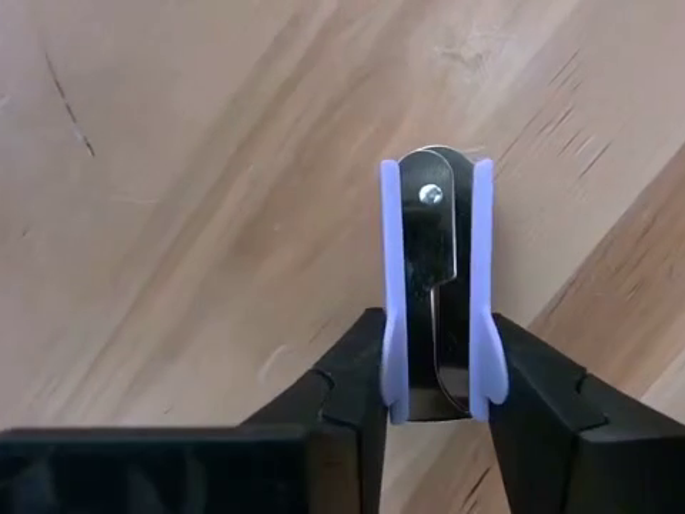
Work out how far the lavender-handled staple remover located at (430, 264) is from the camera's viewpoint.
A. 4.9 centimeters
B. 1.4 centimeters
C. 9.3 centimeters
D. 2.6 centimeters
C. 9.3 centimeters

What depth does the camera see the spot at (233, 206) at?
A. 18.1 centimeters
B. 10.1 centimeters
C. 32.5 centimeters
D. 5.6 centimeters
B. 10.1 centimeters

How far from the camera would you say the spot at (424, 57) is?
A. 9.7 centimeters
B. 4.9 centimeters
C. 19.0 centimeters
A. 9.7 centimeters

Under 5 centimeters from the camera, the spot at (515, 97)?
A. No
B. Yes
A. No

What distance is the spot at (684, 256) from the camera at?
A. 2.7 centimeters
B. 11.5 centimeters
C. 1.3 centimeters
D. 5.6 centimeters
B. 11.5 centimeters

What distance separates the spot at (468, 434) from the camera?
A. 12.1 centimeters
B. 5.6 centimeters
A. 12.1 centimeters

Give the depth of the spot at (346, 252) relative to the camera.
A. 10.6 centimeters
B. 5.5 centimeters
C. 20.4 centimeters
A. 10.6 centimeters

